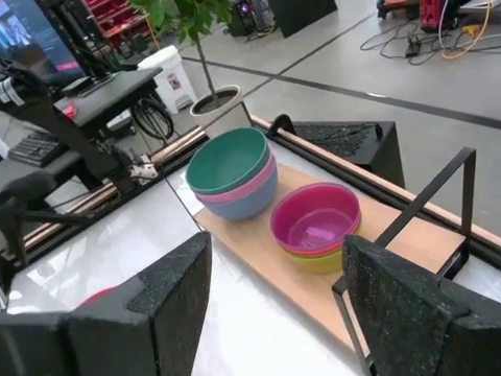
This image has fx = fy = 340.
Is the pink bowl at 241,191 positioned less than 900 millimeters from the arm's fingertips?
Answer:
yes
Given the gripper's current pointing direction, how far ahead of the fingertips is the magenta bowl at 316,215, in mm?
Answer:
about 354 millimeters
Where does the magenta bowl at 316,215 sit, left or right, with respect to the gripper?
Answer:
right
